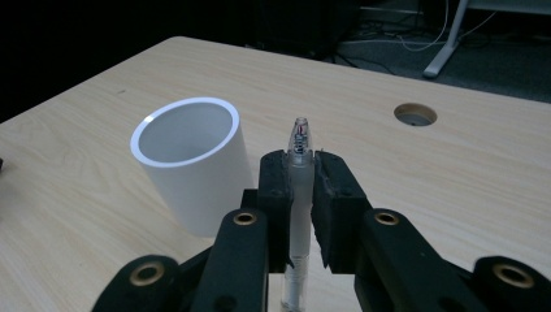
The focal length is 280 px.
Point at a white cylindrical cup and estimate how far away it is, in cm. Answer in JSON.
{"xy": [186, 141], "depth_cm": 26.6}
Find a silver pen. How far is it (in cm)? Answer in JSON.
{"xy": [299, 152], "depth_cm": 9.2}
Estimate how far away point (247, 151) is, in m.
0.336
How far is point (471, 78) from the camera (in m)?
1.469
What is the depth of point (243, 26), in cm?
170.5
